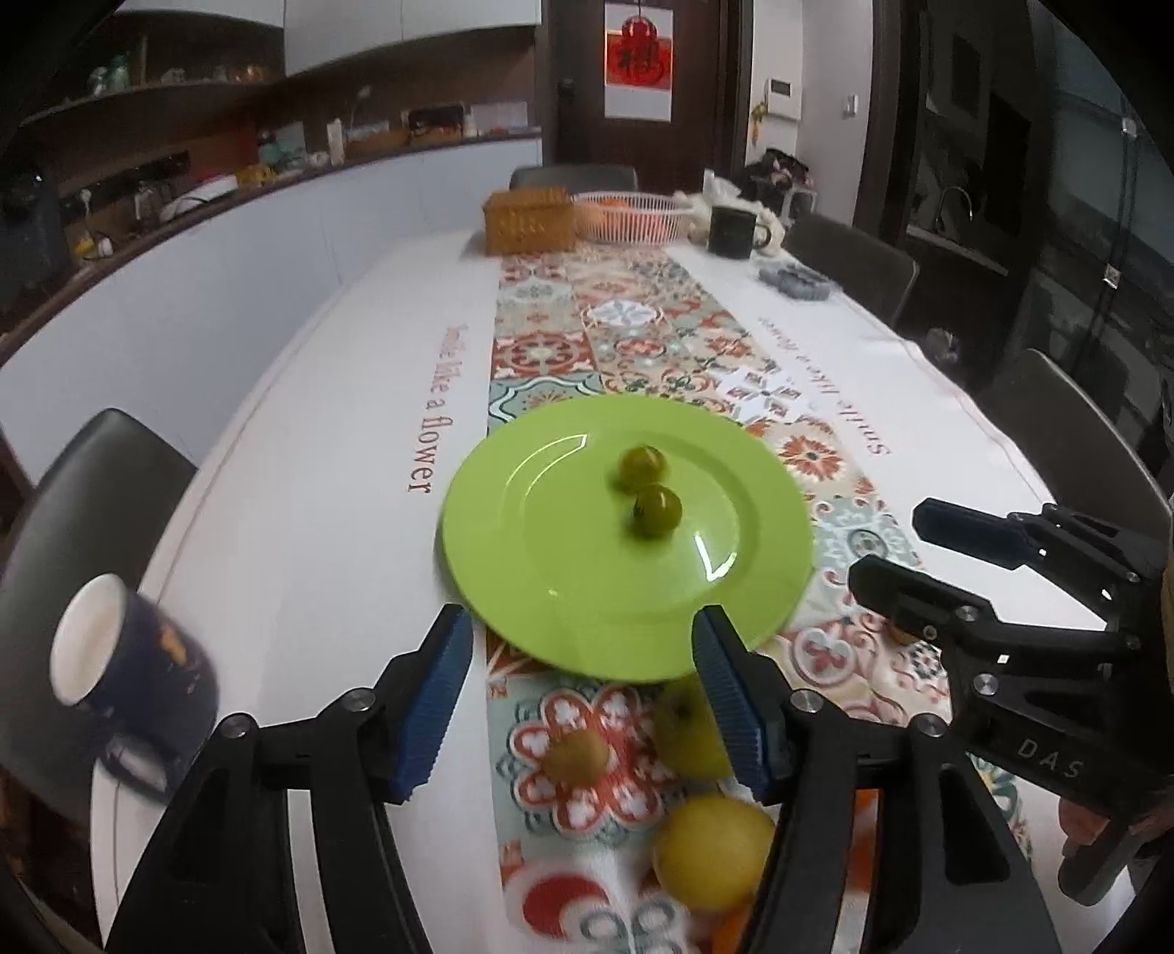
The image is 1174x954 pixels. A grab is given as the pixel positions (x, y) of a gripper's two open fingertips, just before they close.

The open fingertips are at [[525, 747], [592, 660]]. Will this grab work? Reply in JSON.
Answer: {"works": false, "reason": "misses"}

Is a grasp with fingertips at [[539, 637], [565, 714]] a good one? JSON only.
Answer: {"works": false, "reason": "misses"}

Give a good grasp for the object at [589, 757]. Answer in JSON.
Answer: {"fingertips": [[519, 762], [632, 756]]}

